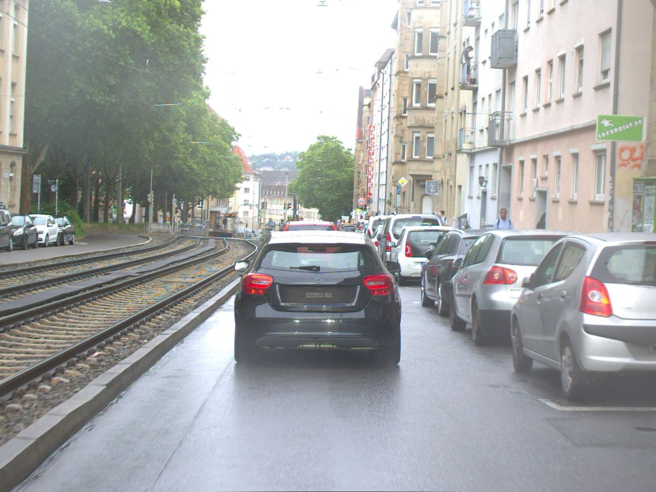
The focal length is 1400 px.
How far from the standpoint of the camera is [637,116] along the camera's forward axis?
3115 cm

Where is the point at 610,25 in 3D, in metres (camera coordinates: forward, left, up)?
(33.85, -6.82, 5.27)

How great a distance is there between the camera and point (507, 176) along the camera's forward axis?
53440mm

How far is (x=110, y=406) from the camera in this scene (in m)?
10.9

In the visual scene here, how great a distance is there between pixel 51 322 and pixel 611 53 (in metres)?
18.5

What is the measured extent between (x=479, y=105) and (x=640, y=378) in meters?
52.5

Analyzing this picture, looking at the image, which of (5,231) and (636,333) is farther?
(5,231)

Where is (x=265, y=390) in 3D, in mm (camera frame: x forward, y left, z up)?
(12813, 572, -1305)

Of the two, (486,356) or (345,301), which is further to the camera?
(486,356)

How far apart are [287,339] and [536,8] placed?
114 ft

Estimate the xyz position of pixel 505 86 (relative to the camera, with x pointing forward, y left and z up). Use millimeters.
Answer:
(53941, -6813, 6090)

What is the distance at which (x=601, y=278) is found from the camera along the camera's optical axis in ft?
39.4

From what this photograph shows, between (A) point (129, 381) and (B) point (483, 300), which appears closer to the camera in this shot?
(A) point (129, 381)

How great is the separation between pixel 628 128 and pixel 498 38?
30.5 meters

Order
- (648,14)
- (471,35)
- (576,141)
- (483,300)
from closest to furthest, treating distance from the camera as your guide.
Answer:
(483,300), (648,14), (576,141), (471,35)

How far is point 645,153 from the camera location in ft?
102

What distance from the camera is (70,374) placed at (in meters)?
13.6

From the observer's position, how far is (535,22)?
4671 cm

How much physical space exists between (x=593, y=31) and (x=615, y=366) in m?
25.5

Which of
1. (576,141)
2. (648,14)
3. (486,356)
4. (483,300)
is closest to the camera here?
(486,356)

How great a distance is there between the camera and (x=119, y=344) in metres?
17.0

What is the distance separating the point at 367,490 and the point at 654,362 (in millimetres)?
4524

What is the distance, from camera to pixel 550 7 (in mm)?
43482
